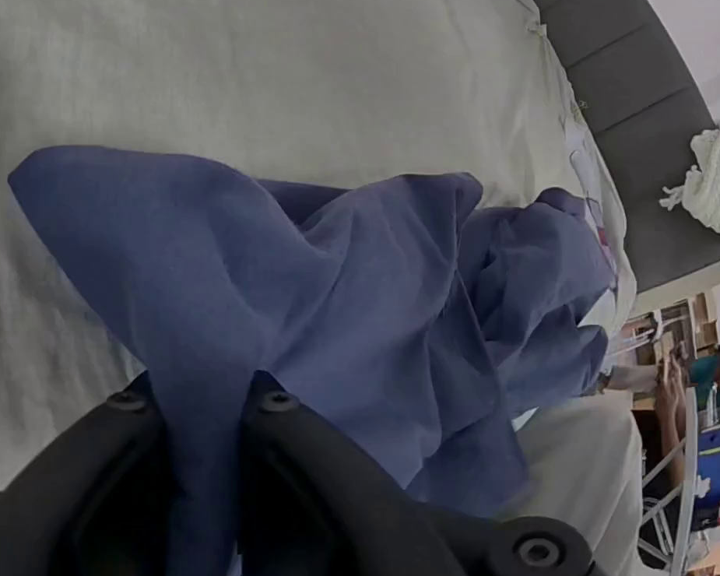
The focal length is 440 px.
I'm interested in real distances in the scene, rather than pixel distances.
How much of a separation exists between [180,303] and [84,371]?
0.125 ft

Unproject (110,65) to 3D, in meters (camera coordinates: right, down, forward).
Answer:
(-0.089, -0.081, 0.128)

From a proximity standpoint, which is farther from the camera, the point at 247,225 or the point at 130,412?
the point at 247,225

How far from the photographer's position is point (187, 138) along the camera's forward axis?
0.500 ft

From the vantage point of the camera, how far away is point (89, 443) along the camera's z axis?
0.231 feet

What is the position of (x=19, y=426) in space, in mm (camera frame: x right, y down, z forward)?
(-86, 44, 93)

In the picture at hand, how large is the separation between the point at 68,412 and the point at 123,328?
1.20 inches

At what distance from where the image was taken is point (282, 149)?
194 mm

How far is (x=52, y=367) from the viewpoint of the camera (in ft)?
0.337

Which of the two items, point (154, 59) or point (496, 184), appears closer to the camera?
point (154, 59)

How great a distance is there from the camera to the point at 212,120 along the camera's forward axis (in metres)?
0.163

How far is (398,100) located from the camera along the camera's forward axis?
0.969 ft

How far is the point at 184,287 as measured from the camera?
0.110 metres

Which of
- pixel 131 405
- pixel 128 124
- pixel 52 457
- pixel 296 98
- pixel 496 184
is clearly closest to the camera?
pixel 52 457

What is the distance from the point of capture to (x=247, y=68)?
185 mm

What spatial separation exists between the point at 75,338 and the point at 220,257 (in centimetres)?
5.0

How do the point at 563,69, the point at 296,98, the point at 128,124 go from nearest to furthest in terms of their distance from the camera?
the point at 128,124
the point at 296,98
the point at 563,69

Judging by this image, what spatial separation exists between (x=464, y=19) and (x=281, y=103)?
42.2cm

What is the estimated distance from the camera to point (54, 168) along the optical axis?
98 mm

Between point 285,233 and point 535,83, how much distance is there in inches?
27.15

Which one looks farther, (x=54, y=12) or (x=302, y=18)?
(x=302, y=18)

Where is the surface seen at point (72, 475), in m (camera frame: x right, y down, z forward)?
(-0.045, 0.035, 0.061)

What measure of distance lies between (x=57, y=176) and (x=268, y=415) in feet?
0.281
